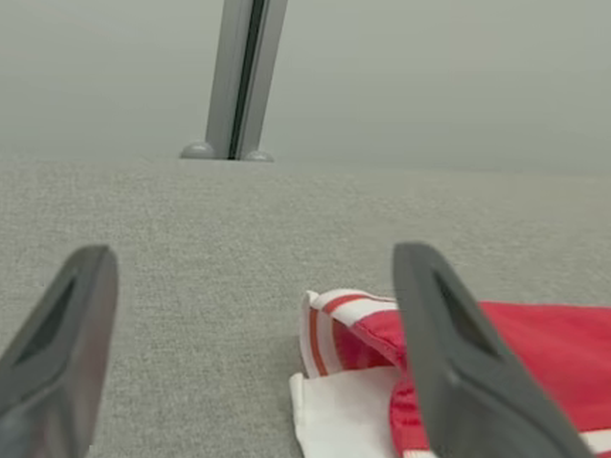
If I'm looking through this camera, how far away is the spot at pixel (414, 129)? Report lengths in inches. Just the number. 32.9
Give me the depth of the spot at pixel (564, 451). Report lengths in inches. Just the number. 2.8
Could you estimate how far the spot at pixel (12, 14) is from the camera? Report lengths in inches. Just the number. 25.8
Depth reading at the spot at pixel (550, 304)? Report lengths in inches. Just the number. 14.1
